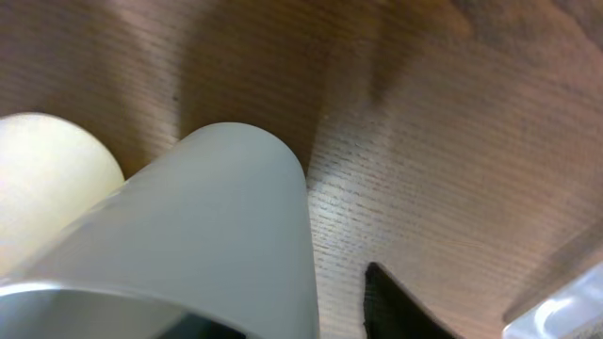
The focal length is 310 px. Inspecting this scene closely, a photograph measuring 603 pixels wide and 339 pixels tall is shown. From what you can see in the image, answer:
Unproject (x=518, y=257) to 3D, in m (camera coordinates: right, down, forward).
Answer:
(0.107, 0.044, 0.151)

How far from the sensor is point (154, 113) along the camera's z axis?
123 millimetres

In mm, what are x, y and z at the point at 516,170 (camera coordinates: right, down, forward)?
(87, 0, 124)

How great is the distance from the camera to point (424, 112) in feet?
0.373

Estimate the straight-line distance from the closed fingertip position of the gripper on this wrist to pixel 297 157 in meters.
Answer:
0.052

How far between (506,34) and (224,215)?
0.336 feet

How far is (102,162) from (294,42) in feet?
0.316

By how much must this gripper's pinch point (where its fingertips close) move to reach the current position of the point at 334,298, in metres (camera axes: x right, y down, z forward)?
(0.020, 0.043, 0.087)

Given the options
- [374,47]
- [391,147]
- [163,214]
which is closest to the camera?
[163,214]

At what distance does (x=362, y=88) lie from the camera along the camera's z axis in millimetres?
111

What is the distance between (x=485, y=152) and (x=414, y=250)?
6.1 cm

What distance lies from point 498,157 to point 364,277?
0.092 m

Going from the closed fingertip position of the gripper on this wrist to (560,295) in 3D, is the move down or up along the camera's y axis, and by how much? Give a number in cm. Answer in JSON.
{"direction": "down", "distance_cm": 3.4}

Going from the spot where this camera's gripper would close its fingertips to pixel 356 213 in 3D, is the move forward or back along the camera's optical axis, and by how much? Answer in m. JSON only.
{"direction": "forward", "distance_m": 0.049}

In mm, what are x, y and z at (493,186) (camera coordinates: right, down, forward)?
(81, 7, 129)

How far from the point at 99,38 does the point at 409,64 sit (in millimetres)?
110

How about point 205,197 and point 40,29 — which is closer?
point 205,197

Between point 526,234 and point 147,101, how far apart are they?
17.8 centimetres

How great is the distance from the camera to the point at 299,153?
128 mm

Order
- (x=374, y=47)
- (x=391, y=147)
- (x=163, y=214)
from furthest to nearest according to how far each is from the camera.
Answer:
(x=391, y=147)
(x=374, y=47)
(x=163, y=214)

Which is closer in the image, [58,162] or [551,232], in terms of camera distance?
[58,162]

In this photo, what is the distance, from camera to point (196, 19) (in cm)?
10.2

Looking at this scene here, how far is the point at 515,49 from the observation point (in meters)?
0.099

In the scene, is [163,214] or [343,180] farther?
[343,180]

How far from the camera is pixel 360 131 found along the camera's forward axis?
12.0 cm

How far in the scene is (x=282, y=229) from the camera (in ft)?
0.267

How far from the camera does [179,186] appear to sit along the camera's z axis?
0.076 m
